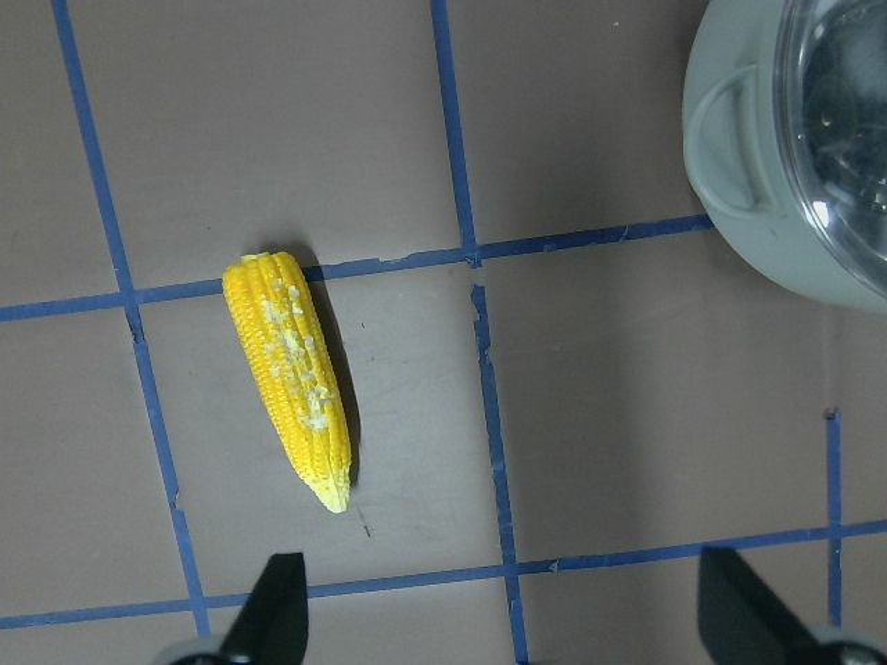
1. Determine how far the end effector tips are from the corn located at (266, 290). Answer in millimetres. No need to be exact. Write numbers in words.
two hundred seventy-nine millimetres
